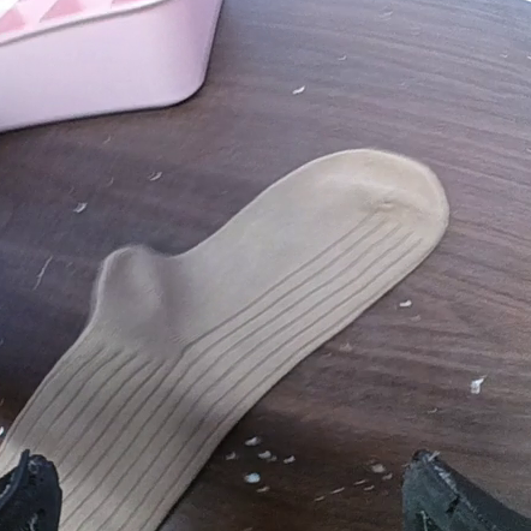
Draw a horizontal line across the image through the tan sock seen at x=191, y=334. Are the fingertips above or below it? below
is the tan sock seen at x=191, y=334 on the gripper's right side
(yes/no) no
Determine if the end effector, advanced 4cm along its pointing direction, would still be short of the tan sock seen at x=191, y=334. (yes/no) yes
